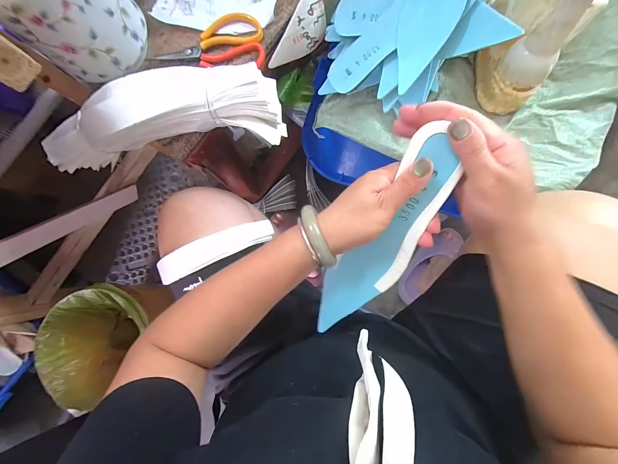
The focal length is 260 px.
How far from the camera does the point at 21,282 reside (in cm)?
73.5

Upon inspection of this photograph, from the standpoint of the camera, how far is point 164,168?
36.12 inches

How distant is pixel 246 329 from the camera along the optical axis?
296 millimetres

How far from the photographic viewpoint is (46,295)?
726 mm

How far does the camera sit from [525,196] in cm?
20.9

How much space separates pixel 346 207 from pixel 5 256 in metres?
0.80

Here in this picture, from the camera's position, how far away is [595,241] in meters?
0.29

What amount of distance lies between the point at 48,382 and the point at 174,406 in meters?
0.63

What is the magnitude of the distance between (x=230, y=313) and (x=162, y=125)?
0.29 metres

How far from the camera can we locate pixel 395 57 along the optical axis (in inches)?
14.99

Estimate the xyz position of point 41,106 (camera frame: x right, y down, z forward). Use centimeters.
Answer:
(-71.9, -33.5, 69.8)

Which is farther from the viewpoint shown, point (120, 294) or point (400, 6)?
point (120, 294)

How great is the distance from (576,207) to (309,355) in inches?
14.11

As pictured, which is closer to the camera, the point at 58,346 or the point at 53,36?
the point at 53,36

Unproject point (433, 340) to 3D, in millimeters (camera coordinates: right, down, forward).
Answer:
(179, 156, 373)

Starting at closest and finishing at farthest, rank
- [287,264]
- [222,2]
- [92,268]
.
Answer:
[287,264]
[222,2]
[92,268]

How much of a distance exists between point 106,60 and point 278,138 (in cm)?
27.2

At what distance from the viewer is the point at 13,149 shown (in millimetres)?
680

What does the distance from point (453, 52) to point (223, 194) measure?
409 mm

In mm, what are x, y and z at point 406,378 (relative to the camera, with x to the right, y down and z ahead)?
(100, 150, 266)

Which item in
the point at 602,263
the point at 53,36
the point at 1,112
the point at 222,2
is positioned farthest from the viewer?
the point at 1,112

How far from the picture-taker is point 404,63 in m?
0.37

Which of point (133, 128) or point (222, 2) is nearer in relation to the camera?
point (133, 128)
